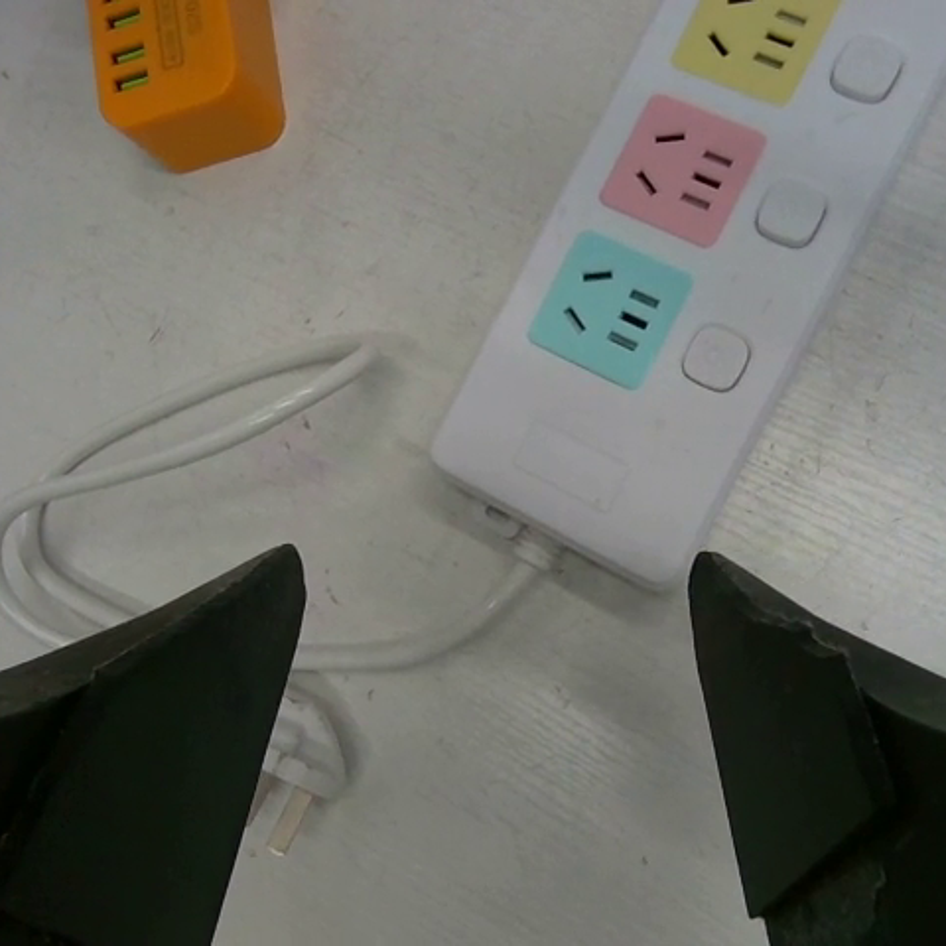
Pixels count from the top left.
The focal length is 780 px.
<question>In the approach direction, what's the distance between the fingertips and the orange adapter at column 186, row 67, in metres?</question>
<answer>Still 0.170 metres.</answer>
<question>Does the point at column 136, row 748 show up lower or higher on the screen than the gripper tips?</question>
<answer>In the frame, the point at column 136, row 748 appears lower than the gripper tips.</answer>
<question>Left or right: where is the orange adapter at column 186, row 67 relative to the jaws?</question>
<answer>Easy: left.</answer>
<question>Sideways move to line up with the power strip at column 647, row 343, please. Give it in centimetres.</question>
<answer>3.7 centimetres to the right, more or less.</answer>
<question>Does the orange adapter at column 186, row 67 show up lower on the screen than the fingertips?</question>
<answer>No.</answer>
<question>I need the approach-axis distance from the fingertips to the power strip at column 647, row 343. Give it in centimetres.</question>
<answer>I'd say 7.6 centimetres.</answer>
